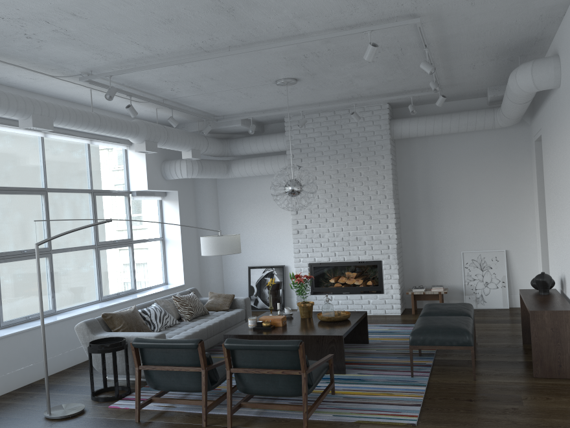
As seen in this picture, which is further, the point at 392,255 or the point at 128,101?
the point at 392,255

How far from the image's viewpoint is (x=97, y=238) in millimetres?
7947

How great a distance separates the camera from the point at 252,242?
399 inches

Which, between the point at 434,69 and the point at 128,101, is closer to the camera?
the point at 434,69

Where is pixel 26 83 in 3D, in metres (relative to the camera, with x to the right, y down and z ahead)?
(-2.76, -1.39, 6.10)

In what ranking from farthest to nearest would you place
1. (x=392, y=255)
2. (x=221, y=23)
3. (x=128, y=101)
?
(x=392, y=255) > (x=128, y=101) > (x=221, y=23)

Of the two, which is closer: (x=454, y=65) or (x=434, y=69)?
(x=434, y=69)

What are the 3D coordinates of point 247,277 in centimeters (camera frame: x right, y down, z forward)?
(-66, 112, 1017)

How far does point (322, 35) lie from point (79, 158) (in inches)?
921

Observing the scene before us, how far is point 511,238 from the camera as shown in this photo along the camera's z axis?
882 cm

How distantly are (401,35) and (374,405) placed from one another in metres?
3.31

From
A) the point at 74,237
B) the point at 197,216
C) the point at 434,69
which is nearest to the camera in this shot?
the point at 434,69

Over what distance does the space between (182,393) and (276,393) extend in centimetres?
134

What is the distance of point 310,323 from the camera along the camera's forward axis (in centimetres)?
646

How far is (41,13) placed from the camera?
4.16 meters

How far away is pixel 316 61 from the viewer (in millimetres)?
6065

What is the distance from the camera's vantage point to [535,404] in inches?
181

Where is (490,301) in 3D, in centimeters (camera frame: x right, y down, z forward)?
(313, 133, 884)

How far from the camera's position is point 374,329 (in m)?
7.78

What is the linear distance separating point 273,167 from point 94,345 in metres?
4.85

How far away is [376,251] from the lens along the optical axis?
885 cm

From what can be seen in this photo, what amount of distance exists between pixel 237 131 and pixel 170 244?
2.20 metres

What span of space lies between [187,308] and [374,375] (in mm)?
2598
